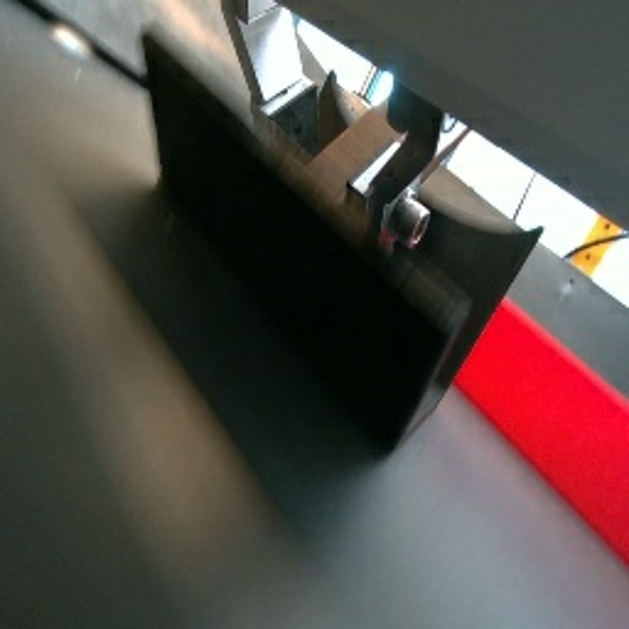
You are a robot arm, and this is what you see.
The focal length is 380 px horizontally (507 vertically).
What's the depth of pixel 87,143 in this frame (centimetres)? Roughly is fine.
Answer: 14 centimetres
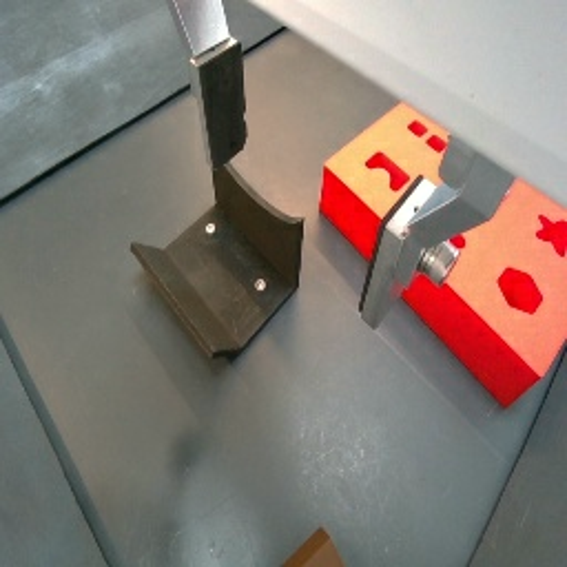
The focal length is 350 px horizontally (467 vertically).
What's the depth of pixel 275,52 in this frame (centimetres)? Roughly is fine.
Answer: 53 centimetres
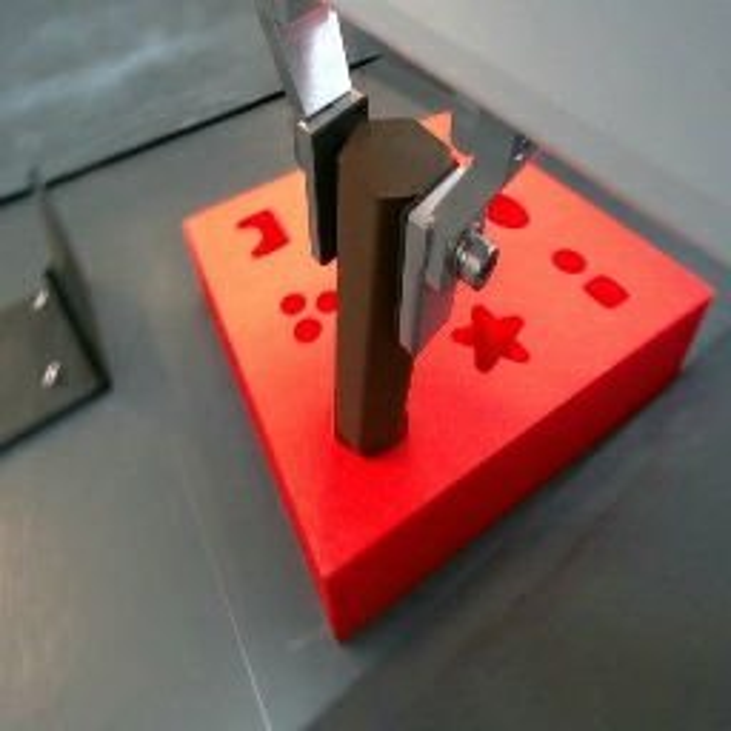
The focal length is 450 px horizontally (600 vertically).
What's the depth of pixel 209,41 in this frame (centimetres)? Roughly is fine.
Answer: 53 centimetres
